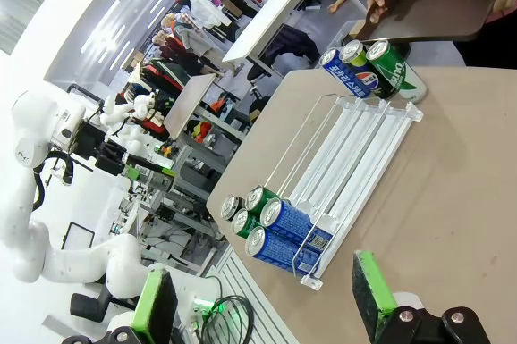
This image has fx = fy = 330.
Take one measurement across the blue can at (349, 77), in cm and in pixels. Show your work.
Real span ~ 13.7 cm
Opposite edges: (324, 53), (367, 95)
Span in the image = sqrt((367 - 324)**2 + (95 - 53)**2) = 60 px
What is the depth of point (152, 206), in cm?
270.5
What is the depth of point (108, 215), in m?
2.582
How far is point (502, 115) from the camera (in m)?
0.427
